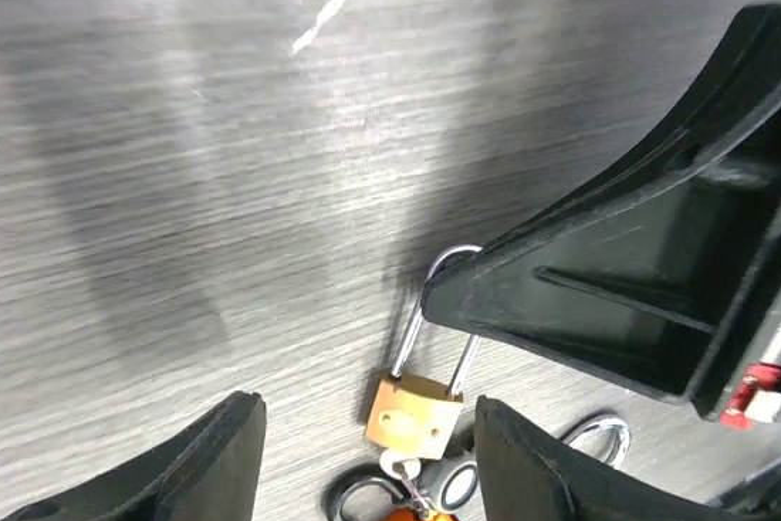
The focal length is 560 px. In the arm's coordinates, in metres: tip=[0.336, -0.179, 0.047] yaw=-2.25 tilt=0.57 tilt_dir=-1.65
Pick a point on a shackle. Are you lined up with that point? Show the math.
Shackle: pixel (415, 322)
Spot straight below the gripper: (313, 338)
Offset right in the picture ≈ 0.035 m
Offset up in the picture ≈ -0.002 m
Picture right, in the arm's axes = (cos(yaw), sin(yaw)) = (cos(-2.25), sin(-2.25)) = (-0.628, -0.778)
Picture up, in the arm's axes = (-sin(yaw), cos(yaw)) = (0.778, -0.628)
Move = offset right × picture right + offset up × picture up = 0.035 × (-0.628, -0.778) + (-0.002) × (0.778, -0.628) = (-0.024, -0.026) m
Goal = tip + move = (0.336, -0.179) + (-0.024, -0.026) = (0.312, -0.205) m
Distance to move = √((-0.024)² + (-0.026)²) = 0.035 m
Lined up (within 0.02 m)? 0.035 ≥ 0.02, so no
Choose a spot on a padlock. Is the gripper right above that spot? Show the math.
Padlock: pixel (415, 412)
Spot straight below the gripper: (313, 338)
Offset right in the picture ≈ 0.029 m
Offset up in the picture ≈ -0.032 m
Picture right, in the arm's axes = (cos(yaw), sin(yaw)) = (cos(-2.25), sin(-2.25)) = (-0.628, -0.778)
Picture up, in the arm's axes = (-sin(yaw), cos(yaw)) = (0.778, -0.628)
Move = offset right × picture right + offset up × picture up = 0.029 × (-0.628, -0.778) + (-0.032) × (0.778, -0.628) = (-0.043, -0.002) m
Goal = tip + move = (0.336, -0.179) + (-0.043, -0.002) = (0.293, -0.181) m
Distance to move = √((-0.043)² + (-0.002)²) = 0.043 m
Lined up (within 0.02 m)? 0.043 ≥ 0.02, so no
